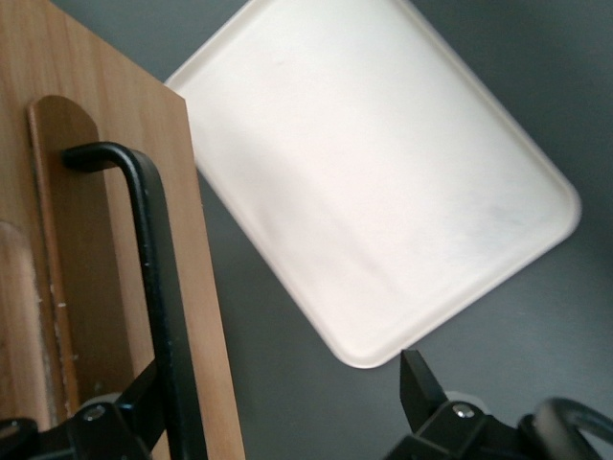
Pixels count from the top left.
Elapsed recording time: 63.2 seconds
Compute the depth of the spot near [158, 288] in camera coordinates. [centimeters]
~12.2 cm

Kindly provide the distance between the spot at [507, 282] and the spot near [158, 288]. [centimeters]
~33.5 cm

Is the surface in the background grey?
Yes, it is grey.

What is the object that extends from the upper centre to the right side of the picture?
A pale, rounded rectangular tray

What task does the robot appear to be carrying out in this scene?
The robot appears to be opening or closing a wooden door or panel by its handle.

Given the spot at [283, 76] and the spot at [559, 417], return the one farther from the camera.
the spot at [283, 76]

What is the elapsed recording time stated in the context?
The elapsed recording time is 63.2 seconds.

Of the spot at [535, 265] and the spot at [261, 52], which has the smaller depth?
the spot at [535, 265]

